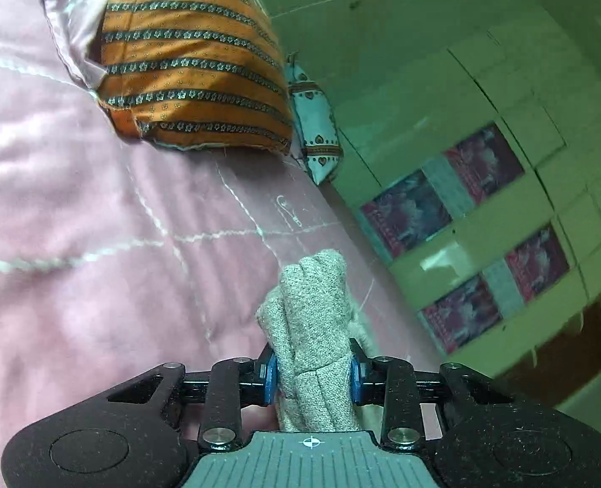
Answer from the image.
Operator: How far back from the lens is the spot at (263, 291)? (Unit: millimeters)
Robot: 216 millimeters.
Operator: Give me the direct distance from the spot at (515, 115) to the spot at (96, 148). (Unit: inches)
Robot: 87.6 inches.
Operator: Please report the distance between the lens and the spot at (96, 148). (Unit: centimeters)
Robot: 13.7 centimeters.
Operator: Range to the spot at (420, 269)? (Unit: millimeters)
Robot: 1862 millimeters.
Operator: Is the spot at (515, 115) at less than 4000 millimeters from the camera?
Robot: Yes.
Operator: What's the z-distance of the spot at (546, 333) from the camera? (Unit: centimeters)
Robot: 168.1 centimeters.
